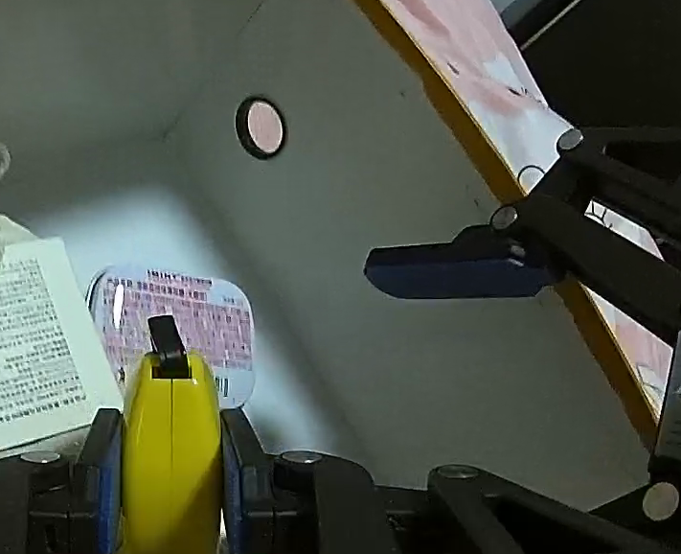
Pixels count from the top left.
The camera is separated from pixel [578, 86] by one thousand nine hundred fifty-five millimetres.
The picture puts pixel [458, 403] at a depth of two hundred thirty-eight millimetres.
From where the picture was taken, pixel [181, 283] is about two hundred thirty-two millimetres away.
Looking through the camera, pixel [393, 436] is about two hundred sixty millimetres away.
